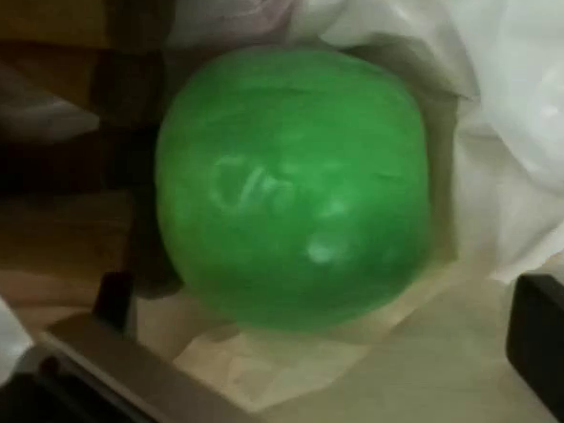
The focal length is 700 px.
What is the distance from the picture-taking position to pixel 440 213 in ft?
0.652

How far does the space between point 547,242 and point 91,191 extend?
128mm

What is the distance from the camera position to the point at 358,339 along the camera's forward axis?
0.204 metres

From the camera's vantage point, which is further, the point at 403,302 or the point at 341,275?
the point at 403,302

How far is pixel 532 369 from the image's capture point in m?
0.161

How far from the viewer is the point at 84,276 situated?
0.203m

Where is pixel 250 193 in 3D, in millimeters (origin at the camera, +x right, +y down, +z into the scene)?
(-8, -4, 166)

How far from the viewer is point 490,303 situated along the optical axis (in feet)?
0.643

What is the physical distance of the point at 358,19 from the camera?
0.593 ft

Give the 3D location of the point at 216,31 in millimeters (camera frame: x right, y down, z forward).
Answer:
(-20, -54, 208)

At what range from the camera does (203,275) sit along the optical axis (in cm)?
17.9

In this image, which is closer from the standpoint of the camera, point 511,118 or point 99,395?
point 99,395

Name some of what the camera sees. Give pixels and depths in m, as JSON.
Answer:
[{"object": "green fruit", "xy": [293, 188], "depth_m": 0.165}]

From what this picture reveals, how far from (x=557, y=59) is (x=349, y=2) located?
0.162 feet

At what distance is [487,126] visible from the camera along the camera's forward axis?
0.180 meters

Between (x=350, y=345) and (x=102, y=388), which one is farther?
(x=350, y=345)

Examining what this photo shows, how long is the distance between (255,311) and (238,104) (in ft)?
0.175

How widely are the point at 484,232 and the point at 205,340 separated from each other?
10.2cm
